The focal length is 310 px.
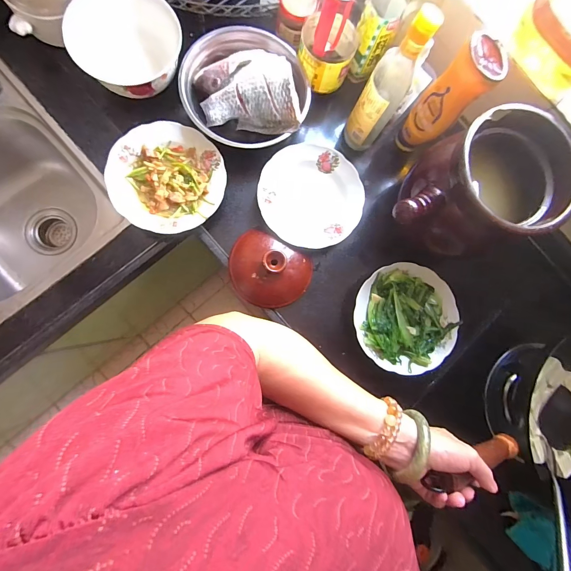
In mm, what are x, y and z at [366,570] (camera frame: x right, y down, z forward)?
(41, 143, 157)

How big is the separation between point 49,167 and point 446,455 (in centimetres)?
95.4

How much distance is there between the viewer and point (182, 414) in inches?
6.01

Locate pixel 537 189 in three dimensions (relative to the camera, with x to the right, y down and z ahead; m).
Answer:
(0.409, -0.156, 0.505)

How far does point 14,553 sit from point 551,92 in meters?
0.817

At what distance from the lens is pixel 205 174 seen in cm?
57.6

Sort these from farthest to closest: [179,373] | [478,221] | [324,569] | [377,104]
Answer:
[377,104]
[478,221]
[179,373]
[324,569]

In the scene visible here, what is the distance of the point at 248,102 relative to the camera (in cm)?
55.0

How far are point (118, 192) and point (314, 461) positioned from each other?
53.5cm

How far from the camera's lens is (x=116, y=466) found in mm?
117

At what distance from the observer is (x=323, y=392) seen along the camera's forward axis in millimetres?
333

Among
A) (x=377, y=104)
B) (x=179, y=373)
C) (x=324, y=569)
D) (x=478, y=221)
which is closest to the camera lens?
(x=324, y=569)

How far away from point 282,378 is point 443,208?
365 mm

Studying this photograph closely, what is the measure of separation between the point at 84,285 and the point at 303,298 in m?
0.392

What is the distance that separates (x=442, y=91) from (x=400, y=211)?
0.240m

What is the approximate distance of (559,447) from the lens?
55.7cm

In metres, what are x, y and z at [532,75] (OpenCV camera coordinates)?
(0.411, -0.350, 0.520)

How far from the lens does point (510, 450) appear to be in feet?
1.405

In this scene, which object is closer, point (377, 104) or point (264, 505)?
point (264, 505)

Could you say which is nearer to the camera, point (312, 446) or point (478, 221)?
point (312, 446)

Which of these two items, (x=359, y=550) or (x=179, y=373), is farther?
(x=179, y=373)

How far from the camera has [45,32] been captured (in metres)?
0.560

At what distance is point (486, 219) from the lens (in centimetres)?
44.6
